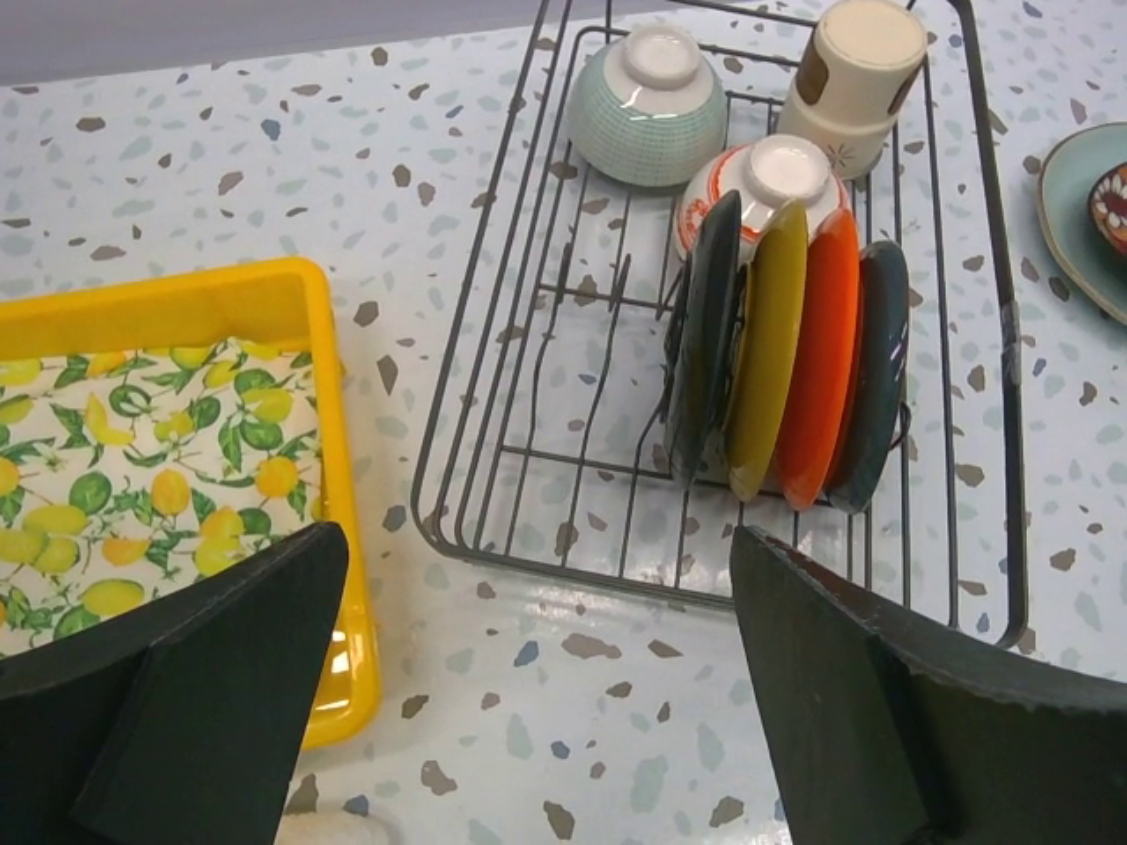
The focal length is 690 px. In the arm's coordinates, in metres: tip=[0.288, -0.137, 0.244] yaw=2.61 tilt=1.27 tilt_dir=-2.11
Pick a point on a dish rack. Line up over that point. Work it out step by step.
Dish rack: pixel (541, 476)
Where the gripper would land: (535, 659)
Offset right in the image: about 0.000 m
Offset up in the image: about 0.101 m
Image right, in the arm's axes = (cos(yaw), sin(yaw)) = (cos(2.61), sin(2.61)) = (-0.862, 0.507)
Image up, in the arm's axes = (-sin(yaw), cos(yaw)) = (-0.507, -0.862)
Move = offset right * image right + offset up * image up = 0.000 * (-0.862, 0.507) + 0.101 * (-0.507, -0.862) = (-0.051, -0.087) m
Target = tip + move = (0.288, -0.137) + (-0.051, -0.087) = (0.237, -0.224) m
Length of the move = sqrt((-0.051)^2 + (-0.087)^2) = 0.101 m
Lined up already (within 0.02 m)? 0.101 >= 0.02, so no
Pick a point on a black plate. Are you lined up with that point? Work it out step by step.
Black plate: pixel (701, 321)
Where the gripper would land: (535, 659)
Offset right in the image: about 0.065 m
Offset up in the image: about 0.119 m
Image right, in the arm's axes = (cos(yaw), sin(yaw)) = (cos(2.61), sin(2.61)) = (-0.862, 0.507)
Image up, in the arm's axes = (-sin(yaw), cos(yaw)) = (-0.507, -0.862)
Move = offset right * image right + offset up * image up = 0.065 * (-0.862, 0.507) + 0.119 * (-0.507, -0.862) = (-0.116, -0.070) m
Target = tip + move = (0.288, -0.137) + (-0.116, -0.070) = (0.172, -0.207) m
Length of the move = sqrt((-0.116)^2 + (-0.070)^2) = 0.135 m
Lined up (within 0.02 m)? 0.135 >= 0.02, so no
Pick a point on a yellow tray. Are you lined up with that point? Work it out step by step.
Yellow tray: pixel (272, 303)
Where the gripper would land: (535, 659)
Offset right in the image: about -0.153 m
Offset up in the image: about 0.183 m
Image right, in the arm's axes = (cos(yaw), sin(yaw)) = (cos(2.61), sin(2.61)) = (-0.862, 0.507)
Image up, in the arm's axes = (-sin(yaw), cos(yaw)) = (-0.507, -0.862)
Move = offset right * image right + offset up * image up = -0.153 * (-0.862, 0.507) + 0.183 * (-0.507, -0.862) = (0.039, -0.235) m
Target = tip + move = (0.288, -0.137) + (0.039, -0.235) = (0.327, -0.372) m
Length of the move = sqrt(0.039^2 + (-0.235)^2) = 0.238 m
Lined up (within 0.02 m)? 0.238 >= 0.02, so no
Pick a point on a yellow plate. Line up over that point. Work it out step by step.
Yellow plate: pixel (777, 273)
Where the gripper would land: (535, 659)
Offset right in the image: about 0.098 m
Offset up in the image: about 0.143 m
Image right, in the arm's axes = (cos(yaw), sin(yaw)) = (cos(2.61), sin(2.61)) = (-0.862, 0.507)
Image up, in the arm's axes = (-sin(yaw), cos(yaw)) = (-0.507, -0.862)
Move = offset right * image right + offset up * image up = 0.098 * (-0.862, 0.507) + 0.143 * (-0.507, -0.862) = (-0.157, -0.074) m
Target = tip + move = (0.288, -0.137) + (-0.157, -0.074) = (0.131, -0.211) m
Length of the move = sqrt((-0.157)^2 + (-0.074)^2) = 0.174 m
Lined up already (within 0.02 m)? 0.174 >= 0.02, so no
